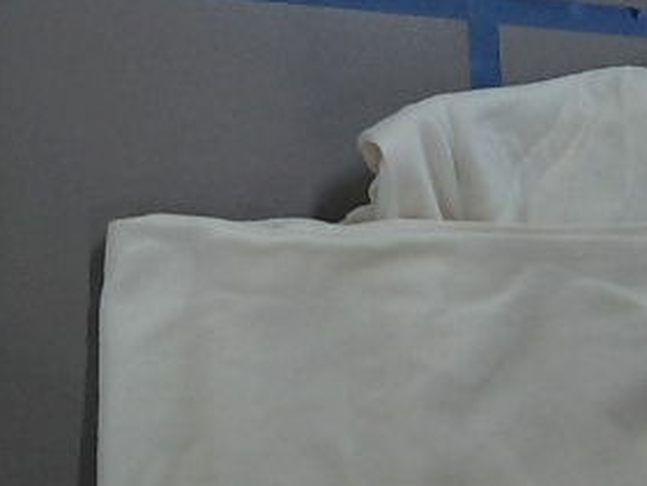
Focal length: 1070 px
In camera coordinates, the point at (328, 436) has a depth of 28 cm.
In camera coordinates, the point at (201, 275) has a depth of 28 cm.
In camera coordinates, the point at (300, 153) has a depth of 30 cm.
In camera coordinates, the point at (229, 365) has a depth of 28 cm.
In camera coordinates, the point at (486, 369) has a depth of 29 cm.
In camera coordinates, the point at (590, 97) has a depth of 32 cm.
